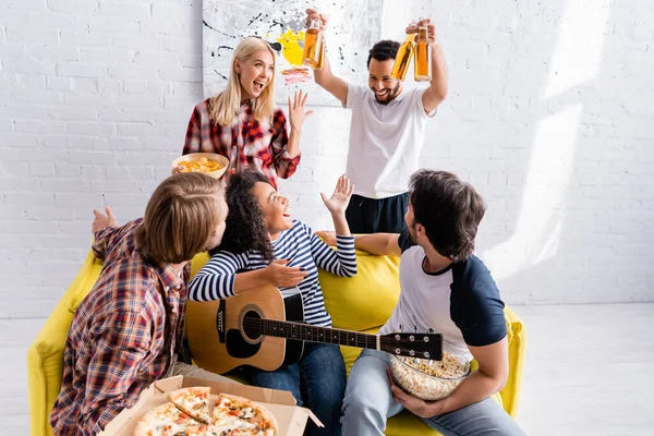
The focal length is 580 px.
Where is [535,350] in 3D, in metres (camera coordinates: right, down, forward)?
(1.11, 0.70, 3.10)

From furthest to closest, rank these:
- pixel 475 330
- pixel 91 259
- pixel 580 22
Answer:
pixel 580 22 → pixel 91 259 → pixel 475 330

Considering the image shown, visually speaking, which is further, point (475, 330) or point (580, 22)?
point (580, 22)

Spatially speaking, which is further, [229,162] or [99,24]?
[99,24]

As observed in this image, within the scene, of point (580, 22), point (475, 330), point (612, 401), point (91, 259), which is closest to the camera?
point (475, 330)

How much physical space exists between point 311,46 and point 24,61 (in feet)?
4.81

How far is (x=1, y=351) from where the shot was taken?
278 centimetres

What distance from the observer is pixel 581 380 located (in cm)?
283

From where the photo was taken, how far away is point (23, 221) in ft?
9.80

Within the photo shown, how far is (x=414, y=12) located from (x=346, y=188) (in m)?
1.34

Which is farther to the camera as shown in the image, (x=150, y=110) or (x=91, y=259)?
(x=150, y=110)

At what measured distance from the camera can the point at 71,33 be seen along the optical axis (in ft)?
9.06

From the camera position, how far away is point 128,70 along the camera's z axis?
2852mm

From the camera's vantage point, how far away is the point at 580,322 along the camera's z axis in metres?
3.46

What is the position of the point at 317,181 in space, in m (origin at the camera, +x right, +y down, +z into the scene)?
(-0.05, -0.20, 3.18)

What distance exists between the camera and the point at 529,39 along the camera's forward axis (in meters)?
3.16

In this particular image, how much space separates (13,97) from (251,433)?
2.23 metres

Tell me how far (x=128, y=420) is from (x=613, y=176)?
311 cm

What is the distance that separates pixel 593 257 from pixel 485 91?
51.4 inches

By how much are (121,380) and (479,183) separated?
2.44m

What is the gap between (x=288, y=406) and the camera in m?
1.49

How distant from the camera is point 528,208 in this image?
347 centimetres

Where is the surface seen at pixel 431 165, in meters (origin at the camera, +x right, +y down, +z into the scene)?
(0.58, -0.30, 3.27)
